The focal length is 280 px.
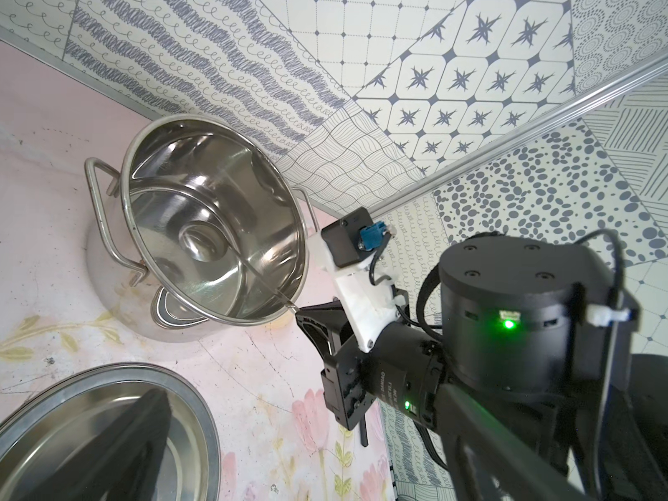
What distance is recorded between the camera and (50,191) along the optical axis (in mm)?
322

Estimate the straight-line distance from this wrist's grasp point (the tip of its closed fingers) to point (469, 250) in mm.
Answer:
125

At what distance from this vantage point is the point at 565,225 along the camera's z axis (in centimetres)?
67.1

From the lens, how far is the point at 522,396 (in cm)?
14.7

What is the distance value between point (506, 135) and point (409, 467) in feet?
2.698

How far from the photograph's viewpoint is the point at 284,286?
16.51 inches

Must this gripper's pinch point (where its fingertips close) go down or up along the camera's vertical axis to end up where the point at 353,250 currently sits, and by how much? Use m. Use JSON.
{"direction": "up", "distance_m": 0.048}

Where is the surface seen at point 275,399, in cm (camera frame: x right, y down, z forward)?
(-10.6, 24.8, 49.8)

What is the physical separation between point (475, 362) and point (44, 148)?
0.523 m

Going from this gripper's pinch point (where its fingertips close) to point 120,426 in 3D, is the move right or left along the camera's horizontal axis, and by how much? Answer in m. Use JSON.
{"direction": "left", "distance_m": 0.046}

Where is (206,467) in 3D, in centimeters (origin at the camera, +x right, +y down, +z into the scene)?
(-17.3, 27.4, 36.7)

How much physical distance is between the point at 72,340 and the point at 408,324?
1.223 feet

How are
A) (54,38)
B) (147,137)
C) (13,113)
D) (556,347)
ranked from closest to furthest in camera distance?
(556,347), (147,137), (13,113), (54,38)

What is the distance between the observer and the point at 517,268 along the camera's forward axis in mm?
146

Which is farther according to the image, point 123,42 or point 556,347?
point 123,42

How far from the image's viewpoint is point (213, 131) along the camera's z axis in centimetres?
37.6

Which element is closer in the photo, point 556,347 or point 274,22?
point 556,347

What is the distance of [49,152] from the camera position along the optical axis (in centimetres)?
33.3

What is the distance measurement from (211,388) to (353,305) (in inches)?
12.91

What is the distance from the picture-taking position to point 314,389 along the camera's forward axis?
0.582 metres

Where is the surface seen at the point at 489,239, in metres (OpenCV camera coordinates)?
(0.089, -0.006, 0.176)

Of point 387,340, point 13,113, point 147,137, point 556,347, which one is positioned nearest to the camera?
point 556,347

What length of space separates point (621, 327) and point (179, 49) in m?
0.572

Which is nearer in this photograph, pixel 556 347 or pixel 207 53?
pixel 556 347

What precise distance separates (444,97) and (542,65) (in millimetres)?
185

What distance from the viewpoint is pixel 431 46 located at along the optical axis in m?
0.516

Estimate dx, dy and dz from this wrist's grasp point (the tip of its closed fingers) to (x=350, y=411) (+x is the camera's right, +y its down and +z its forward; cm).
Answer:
(2.2, 6.5, 12.2)
